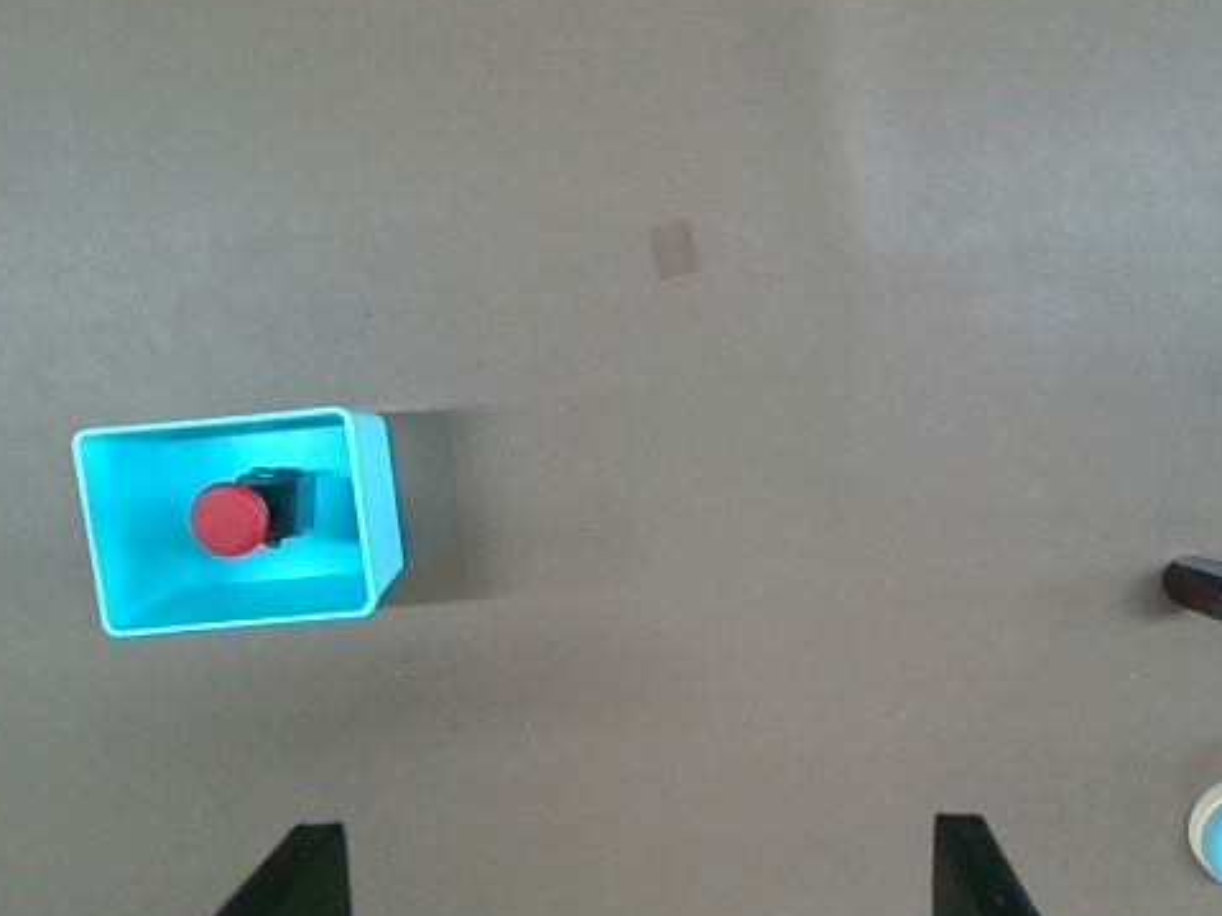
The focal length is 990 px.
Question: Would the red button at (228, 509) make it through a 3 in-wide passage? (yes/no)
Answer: Yes

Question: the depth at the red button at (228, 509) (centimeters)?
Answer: ~48.9 cm

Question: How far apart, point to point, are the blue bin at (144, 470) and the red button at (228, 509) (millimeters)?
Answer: ~92 mm

